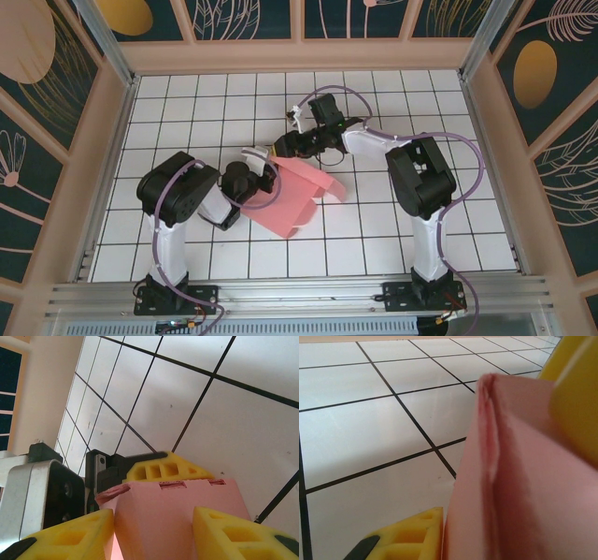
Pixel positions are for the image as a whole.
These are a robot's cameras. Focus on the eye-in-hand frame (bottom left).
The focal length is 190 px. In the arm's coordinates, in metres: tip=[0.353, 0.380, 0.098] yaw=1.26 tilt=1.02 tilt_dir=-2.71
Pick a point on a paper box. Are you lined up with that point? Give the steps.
Paper box: pixel (173, 522)
Where the gripper would land if lowered vertically: (153, 517)
Error right in the picture ≈ 0.009 m
Error up in the picture ≈ -0.002 m
Picture right, in the arm's axes = (cos(yaw), sin(yaw)) = (cos(1.26), sin(1.26)) = (0.306, 0.952)
Picture up, in the arm's axes = (-sin(yaw), cos(yaw)) = (-0.952, 0.306)
Move = error right * picture right + error up * picture up = 0.009 * (0.306, 0.952) + (-0.002) * (-0.952, 0.306) = (0.005, 0.008) m
Goal = tip + move = (0.353, 0.380) + (0.005, 0.008) = (0.358, 0.388) m
Length of the move = sqrt(0.005^2 + 0.008^2) = 0.009 m
Lined up (within 0.02 m)? 0.009 < 0.02, so yes
